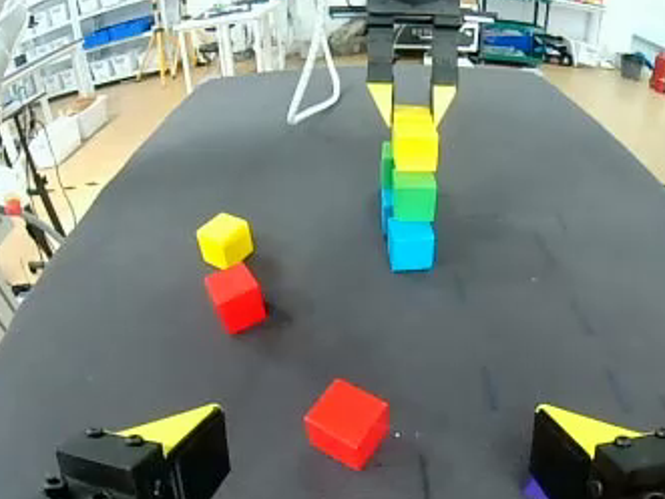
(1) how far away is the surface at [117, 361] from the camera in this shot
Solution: 26.5 cm
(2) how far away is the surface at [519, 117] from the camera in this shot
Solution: 54.6 cm
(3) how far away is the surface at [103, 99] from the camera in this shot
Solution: 314.5 cm
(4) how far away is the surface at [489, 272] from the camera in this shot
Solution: 30.1 cm
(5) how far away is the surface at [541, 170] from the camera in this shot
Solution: 42.0 cm
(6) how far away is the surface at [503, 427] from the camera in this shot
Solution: 20.3 cm
